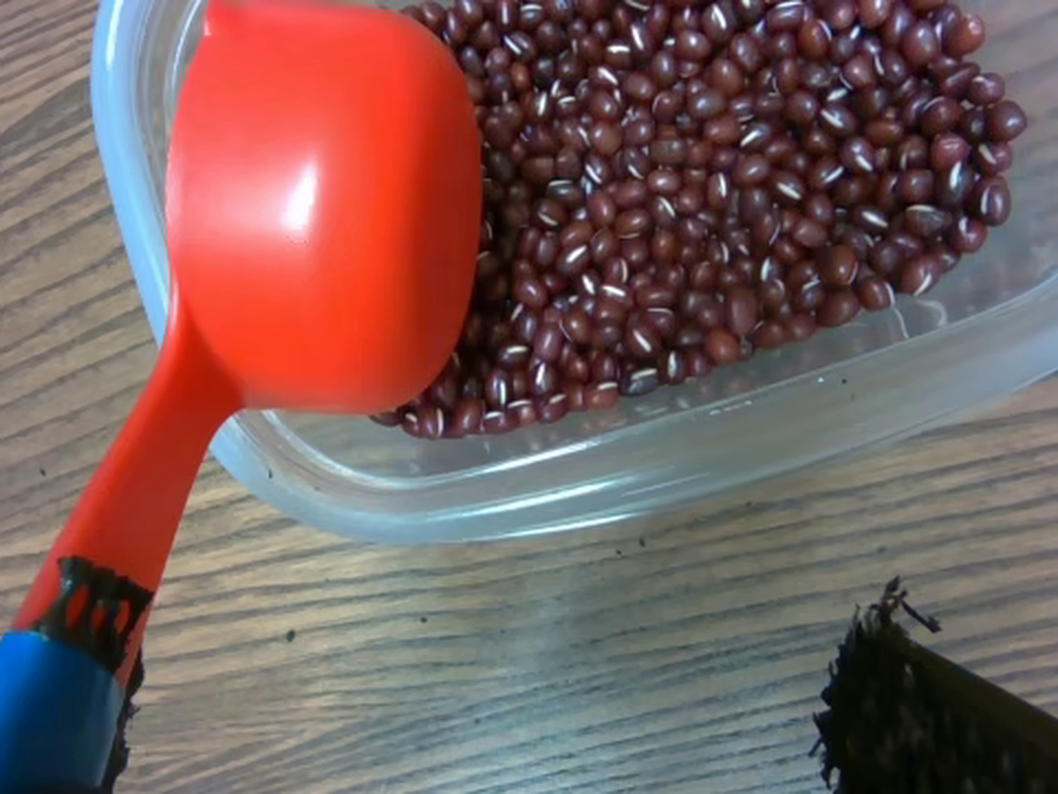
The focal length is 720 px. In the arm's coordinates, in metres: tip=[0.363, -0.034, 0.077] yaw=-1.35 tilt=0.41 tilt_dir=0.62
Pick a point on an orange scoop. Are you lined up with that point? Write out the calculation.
Orange scoop: at (325, 190)
Where the gripper would land: (551, 516)
Error right in the image ~ -0.023 m
Error up in the image ~ 0.062 m
Image right, in the arm's axes = (cos(yaw), sin(yaw)) = (cos(-1.35), sin(-1.35)) = (0.219, -0.976)
Image up, in the arm's axes = (-sin(yaw), cos(yaw)) = (0.976, 0.219)
Move = error right * image right + error up * image up = -0.023 * (0.219, -0.976) + 0.062 * (0.976, 0.219) = (0.055, 0.036) m
Goal = tip + move = (0.363, -0.034) + (0.055, 0.036) = (0.418, 0.002) m
Length of the move = sqrt(0.055**2 + 0.036**2) = 0.066 m
Lined up (within 0.02 m)? 0.066 >= 0.02, so no
